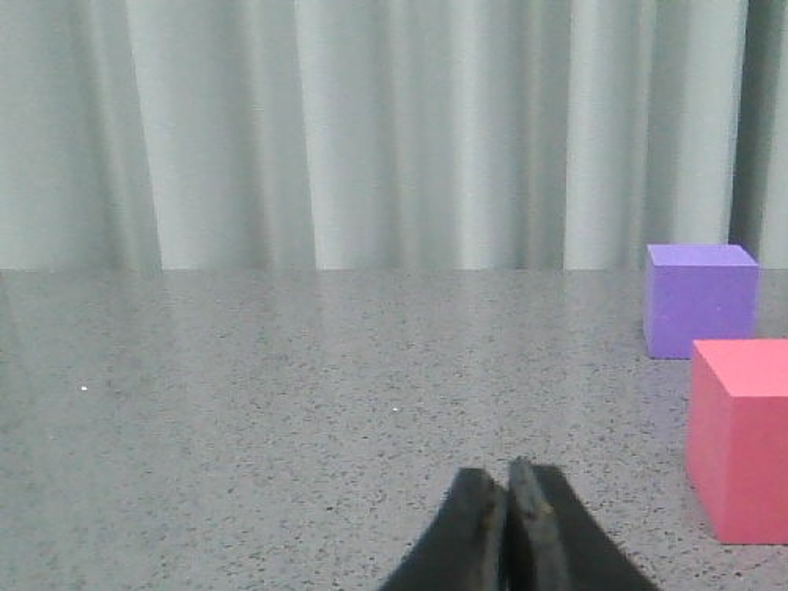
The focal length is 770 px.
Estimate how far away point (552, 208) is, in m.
0.72
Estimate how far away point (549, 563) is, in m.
0.09
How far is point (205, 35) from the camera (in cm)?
67.1
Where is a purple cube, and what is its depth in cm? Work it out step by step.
Position in the image: (700, 291)
Edge pixels: (645, 301), (755, 301)
Size in the image = 755 - 645 = 110 px
Real size ~ 6.5 cm
Distance from the camera = focal length * real size / size in the image = 770 * 6.5 / 110 = 45.5 cm
